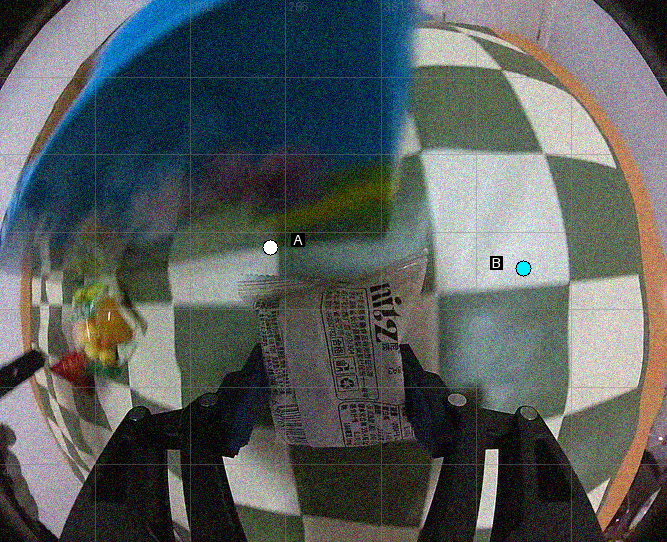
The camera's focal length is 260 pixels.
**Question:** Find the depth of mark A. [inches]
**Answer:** 5

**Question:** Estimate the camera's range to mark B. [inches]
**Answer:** 4

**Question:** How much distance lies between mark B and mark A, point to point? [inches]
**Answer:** 5

